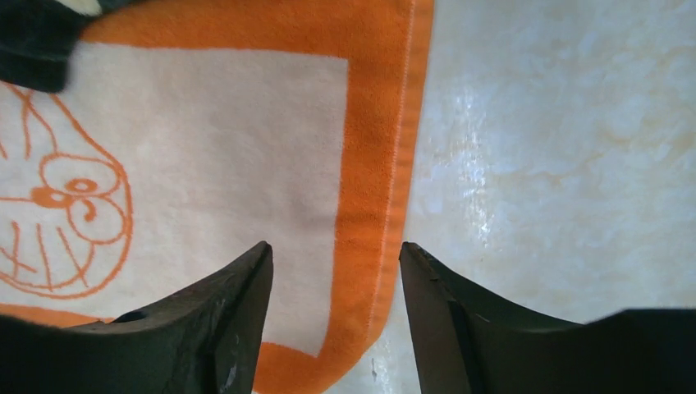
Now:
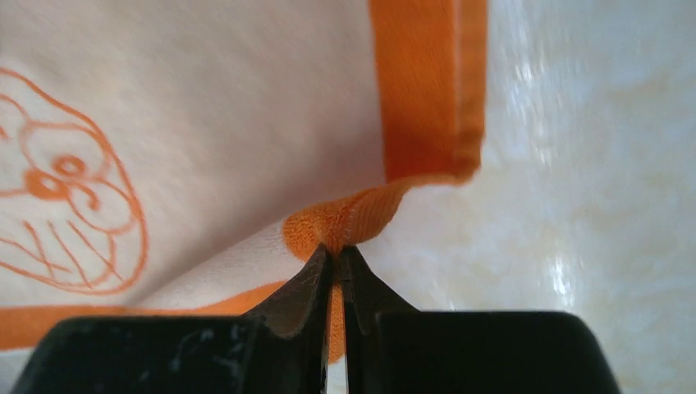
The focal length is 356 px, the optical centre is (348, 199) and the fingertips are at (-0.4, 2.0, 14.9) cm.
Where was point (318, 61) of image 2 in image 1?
[304, 146]
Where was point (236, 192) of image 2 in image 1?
[219, 227]
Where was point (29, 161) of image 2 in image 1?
[42, 180]
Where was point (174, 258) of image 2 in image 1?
[144, 276]
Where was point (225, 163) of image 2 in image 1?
[217, 204]
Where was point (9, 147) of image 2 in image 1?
[28, 165]
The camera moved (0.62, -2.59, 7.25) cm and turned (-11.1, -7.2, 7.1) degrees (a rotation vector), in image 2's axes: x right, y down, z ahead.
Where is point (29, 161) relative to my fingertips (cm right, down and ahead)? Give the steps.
Same point in image 1: (42, 180)
Lens distortion: small
Corrected for the turn = (42, 180) rotated by (11.1, 7.2, -7.1) degrees = (104, 148)
Parallax in x = 104 - 29 = 75 px
Pixels from centre = 104 - 348 = -244 px
Depth = (focal length * move right - pixels from centre * move ahead) / parallax = (356 * 0.62 - (-244) * 7.25) / 75 = (220.72 - (-1769)) / 75 = 1989.72 / 75 = 26.5 cm
Right of the camera: about -24.1 cm
Down from the camera: about -2.9 cm
Offset = (right, down, depth) - fingertips = (-24.1, -2.9, 26.5) - (-0.4, 2.0, 14.9) = (-23.7, -4.9, 11.6) cm
Is that point where the fingertips would close? no
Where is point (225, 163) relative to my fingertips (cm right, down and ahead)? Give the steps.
Same point in image 1: (217, 204)
Lens distortion: small
Corrected for the turn = (217, 204) rotated by (11.1, 7.2, -7.1) degrees = (262, 149)
Parallax in x = 262 - 225 = 37 px
Pixels from centre = 262 - 348 = -86 px
Depth = (focal length * move right - pixels from centre * move ahead) / parallax = (356 * 0.62 - (-86) * 7.25) / 37 = (220.72 - (-623.5)) / 37 = 844.22 / 37 = 22.8 cm
Right of the camera = (x - centre x) * depth / focal length = (225 - 348) * 22.8 / 356 = -7.9 cm
Down from the camera = (y - centre y) * depth / focal length = (163 - 199) * 22.8 / 356 = -2.3 cm
Offset = (right, down, depth) - fingertips = (-7.9, -2.3, 22.8) - (-0.4, 2.0, 14.9) = (-7.5, -4.3, 7.9) cm
Is that point where the fingertips would close? no
